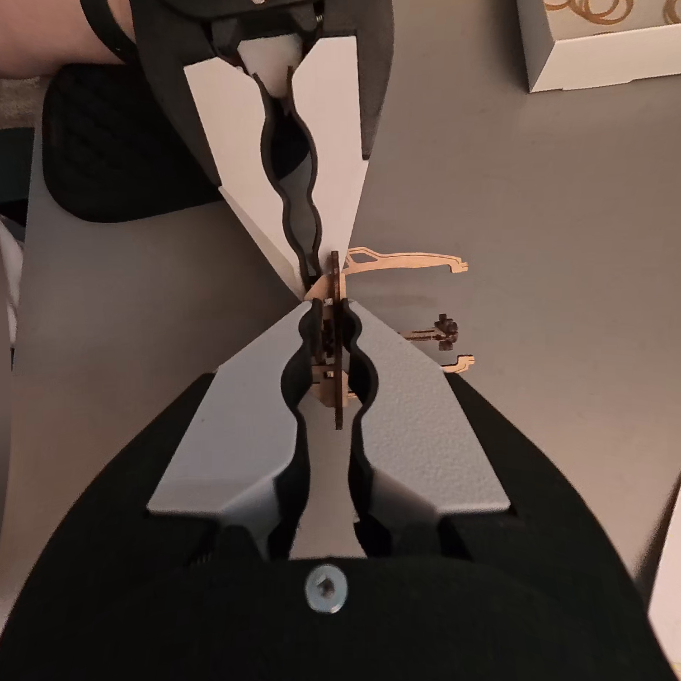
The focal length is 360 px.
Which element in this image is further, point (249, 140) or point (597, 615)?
point (249, 140)

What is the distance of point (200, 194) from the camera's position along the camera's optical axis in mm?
228

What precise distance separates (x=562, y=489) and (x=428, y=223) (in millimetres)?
178

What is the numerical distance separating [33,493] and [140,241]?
16.6 cm

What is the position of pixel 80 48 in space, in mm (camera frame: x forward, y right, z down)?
(224, -165, -185)

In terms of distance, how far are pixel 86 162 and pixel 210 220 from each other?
0.086 meters

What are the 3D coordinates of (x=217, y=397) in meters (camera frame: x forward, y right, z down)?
(0.088, -0.030, 0.014)

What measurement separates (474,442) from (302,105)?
0.131 m

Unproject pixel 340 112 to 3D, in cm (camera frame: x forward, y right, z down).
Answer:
(13.7, 0.0, -8.7)

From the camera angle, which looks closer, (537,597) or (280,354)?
(537,597)

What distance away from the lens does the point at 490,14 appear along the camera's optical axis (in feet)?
0.773

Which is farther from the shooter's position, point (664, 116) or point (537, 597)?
point (664, 116)

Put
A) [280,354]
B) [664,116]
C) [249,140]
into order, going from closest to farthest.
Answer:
[280,354] < [249,140] < [664,116]

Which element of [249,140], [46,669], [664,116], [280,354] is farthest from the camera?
[664,116]

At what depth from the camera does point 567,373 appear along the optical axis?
0.645 feet

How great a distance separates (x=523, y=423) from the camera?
0.195m

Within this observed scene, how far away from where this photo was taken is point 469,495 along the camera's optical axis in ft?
0.220

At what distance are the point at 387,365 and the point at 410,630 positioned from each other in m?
0.060

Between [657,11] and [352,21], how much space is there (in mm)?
229

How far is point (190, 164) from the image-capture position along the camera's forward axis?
22.3 cm

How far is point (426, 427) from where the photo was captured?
0.081m

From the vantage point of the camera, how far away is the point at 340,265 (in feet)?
0.535

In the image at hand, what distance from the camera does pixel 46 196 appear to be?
247mm
